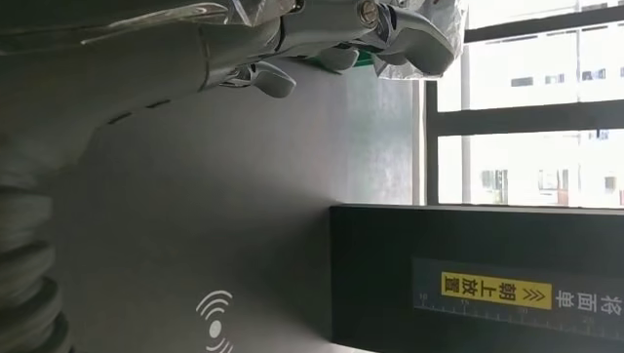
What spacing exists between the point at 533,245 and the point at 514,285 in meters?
0.038

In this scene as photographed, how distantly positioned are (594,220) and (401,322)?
19.2 centimetres

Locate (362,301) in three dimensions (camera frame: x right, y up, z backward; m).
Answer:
(0.051, -0.127, -0.425)

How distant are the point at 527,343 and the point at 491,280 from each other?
2.23 inches

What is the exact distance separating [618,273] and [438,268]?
0.141m

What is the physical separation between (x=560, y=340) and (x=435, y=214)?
0.466 feet

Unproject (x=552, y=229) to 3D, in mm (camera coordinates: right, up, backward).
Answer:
(194, -43, -325)

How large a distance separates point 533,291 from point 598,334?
0.053 meters

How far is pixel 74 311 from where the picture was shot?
0.224 metres

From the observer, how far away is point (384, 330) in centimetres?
41.0

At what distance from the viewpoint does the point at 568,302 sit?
1.038 feet

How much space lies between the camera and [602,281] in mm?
303

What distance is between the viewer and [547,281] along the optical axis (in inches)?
12.80

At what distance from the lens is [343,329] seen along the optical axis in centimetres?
43.9

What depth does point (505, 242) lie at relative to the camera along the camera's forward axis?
0.345 m

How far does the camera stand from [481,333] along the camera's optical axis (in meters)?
0.355

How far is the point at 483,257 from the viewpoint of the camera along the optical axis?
1.166ft

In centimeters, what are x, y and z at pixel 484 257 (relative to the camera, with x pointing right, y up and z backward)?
(15.0, -7.1, -35.5)
